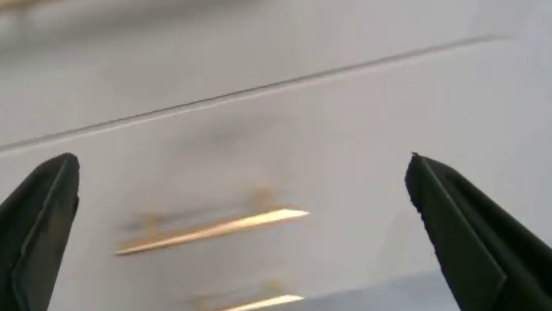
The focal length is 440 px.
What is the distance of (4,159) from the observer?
0.241 meters

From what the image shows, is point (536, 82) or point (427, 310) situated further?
point (427, 310)

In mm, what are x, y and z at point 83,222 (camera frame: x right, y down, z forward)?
(-146, 50, 309)

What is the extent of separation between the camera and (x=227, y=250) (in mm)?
398

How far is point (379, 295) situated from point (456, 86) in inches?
15.74

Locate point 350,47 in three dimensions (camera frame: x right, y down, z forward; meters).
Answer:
(0.040, -0.059, 0.252)

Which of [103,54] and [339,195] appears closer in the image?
[103,54]

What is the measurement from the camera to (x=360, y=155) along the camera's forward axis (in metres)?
0.335

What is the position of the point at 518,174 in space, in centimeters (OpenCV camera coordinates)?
(21.6, 1.8, 42.3)

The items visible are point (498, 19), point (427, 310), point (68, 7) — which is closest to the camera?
point (68, 7)

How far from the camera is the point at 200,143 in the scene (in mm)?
278

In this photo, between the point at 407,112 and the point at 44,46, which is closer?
the point at 44,46

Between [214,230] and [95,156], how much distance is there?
13.1 centimetres

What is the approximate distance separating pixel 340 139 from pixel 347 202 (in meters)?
0.088

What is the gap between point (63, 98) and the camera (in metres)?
0.221

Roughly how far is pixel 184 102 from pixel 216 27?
51 millimetres

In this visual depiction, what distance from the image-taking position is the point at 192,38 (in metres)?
0.216

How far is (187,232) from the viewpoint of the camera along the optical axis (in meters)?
0.356

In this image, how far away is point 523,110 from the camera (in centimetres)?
34.3

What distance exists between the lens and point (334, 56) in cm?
25.4

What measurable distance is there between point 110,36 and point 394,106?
186 millimetres

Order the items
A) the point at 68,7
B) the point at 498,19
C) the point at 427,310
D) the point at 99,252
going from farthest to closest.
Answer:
the point at 427,310 > the point at 99,252 > the point at 498,19 > the point at 68,7

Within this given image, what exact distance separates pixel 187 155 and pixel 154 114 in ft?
0.145
